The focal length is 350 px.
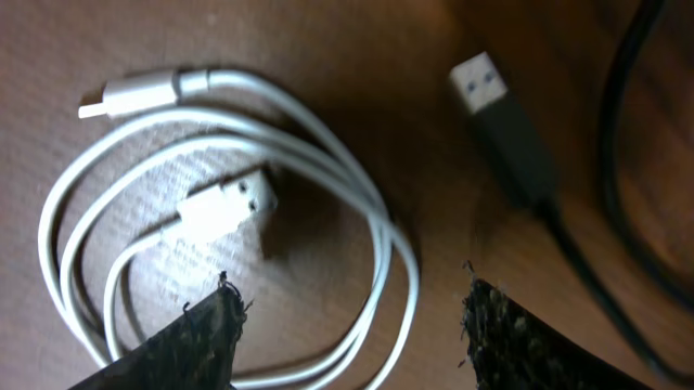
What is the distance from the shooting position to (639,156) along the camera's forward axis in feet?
0.357

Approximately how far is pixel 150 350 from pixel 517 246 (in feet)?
0.359

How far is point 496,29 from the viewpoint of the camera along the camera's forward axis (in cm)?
9.4

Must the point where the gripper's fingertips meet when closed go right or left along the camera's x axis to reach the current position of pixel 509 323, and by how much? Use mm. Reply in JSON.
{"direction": "right", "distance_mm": 34}

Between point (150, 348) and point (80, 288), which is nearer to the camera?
point (150, 348)

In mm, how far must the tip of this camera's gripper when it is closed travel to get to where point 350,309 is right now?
30

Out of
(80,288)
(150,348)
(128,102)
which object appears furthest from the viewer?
(80,288)

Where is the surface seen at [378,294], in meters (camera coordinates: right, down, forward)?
(0.012, 0.035, 0.121)

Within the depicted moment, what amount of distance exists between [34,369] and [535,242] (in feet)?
0.596

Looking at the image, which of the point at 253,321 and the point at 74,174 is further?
the point at 253,321

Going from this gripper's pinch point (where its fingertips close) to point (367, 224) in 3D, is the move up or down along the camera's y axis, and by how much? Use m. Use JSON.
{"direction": "up", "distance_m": 0.025}

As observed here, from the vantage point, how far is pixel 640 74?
0.100 metres

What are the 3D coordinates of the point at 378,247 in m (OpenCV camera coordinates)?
(0.012, 0.018, 0.115)

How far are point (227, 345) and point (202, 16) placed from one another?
0.276 ft

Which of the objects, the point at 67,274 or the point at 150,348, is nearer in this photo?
the point at 150,348

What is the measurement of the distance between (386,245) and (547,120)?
0.061m

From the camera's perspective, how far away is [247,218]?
0.348ft

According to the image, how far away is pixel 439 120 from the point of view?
102mm

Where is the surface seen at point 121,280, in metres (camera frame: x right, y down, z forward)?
(-0.073, 0.028, 0.114)

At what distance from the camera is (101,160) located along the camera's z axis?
0.328 ft

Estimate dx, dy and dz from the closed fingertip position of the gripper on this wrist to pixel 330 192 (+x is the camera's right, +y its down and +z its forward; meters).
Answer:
(-0.004, -0.035, 0.013)

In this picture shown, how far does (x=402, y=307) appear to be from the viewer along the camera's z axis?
0.125 meters

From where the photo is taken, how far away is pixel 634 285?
127mm

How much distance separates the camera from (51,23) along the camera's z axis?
0.287 feet

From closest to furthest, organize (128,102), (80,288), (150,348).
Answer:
1. (150,348)
2. (128,102)
3. (80,288)

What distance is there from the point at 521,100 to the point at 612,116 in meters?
0.028

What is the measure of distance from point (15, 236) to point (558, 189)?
0.170 meters
